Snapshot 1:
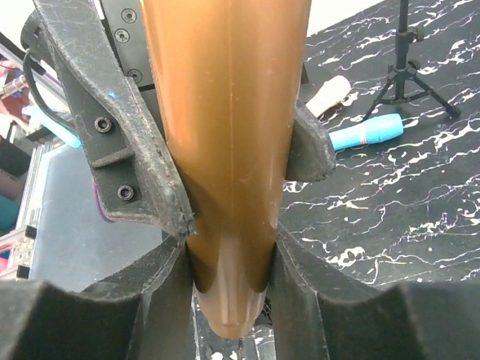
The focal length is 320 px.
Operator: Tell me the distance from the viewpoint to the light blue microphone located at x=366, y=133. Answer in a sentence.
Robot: The light blue microphone located at x=366, y=133 sits about 55.4 centimetres away.
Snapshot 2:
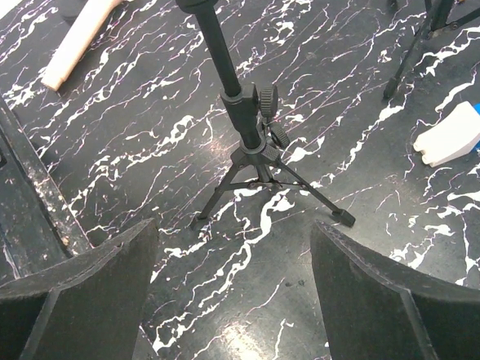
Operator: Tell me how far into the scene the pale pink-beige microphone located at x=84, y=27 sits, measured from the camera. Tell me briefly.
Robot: Close to 52.2 centimetres.
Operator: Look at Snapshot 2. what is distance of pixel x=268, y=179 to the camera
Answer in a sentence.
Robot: It's roughly 35.2 centimetres from the lens.
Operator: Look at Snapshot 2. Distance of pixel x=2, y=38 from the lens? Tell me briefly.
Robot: Depth: 62.1 centimetres.
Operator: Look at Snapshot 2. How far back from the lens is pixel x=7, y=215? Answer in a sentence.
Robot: It's roughly 44.5 centimetres from the lens.
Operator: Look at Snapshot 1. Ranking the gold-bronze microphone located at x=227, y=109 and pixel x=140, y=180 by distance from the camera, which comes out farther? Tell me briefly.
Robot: Looks like pixel x=140, y=180.
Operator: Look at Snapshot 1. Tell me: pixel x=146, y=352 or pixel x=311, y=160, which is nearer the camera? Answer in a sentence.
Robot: Pixel x=146, y=352 is in front.
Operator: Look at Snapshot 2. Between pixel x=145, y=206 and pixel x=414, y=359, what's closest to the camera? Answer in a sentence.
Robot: I'd say pixel x=414, y=359.
